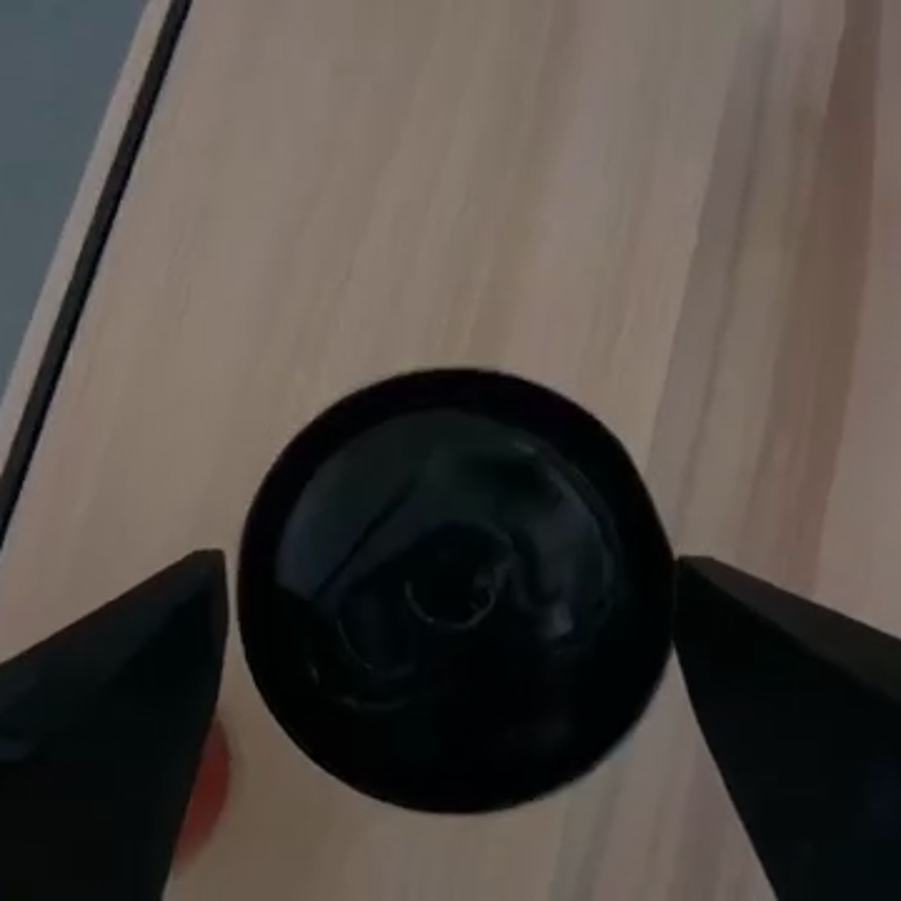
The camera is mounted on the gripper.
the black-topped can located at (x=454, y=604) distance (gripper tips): 1.0 cm.
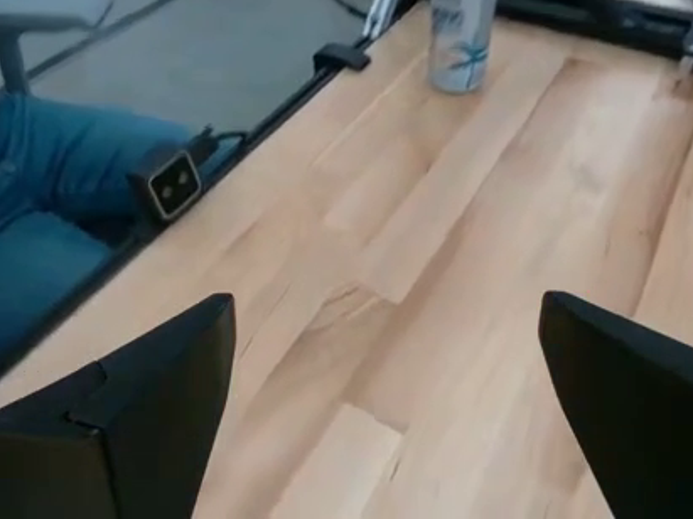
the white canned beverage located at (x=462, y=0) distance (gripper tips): 42.8 cm.
